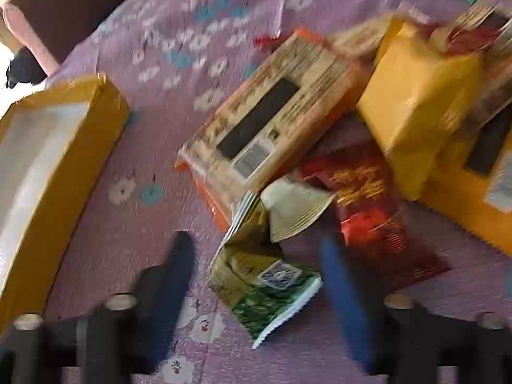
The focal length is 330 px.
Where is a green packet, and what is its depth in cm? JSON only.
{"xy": [264, 289], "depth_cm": 12.7}
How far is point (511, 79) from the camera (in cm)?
11.3
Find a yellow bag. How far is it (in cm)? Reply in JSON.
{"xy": [421, 94], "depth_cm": 11.4}
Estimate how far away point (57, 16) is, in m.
1.122
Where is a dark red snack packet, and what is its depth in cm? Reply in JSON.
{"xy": [370, 213], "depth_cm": 12.9}
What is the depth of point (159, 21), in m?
0.352
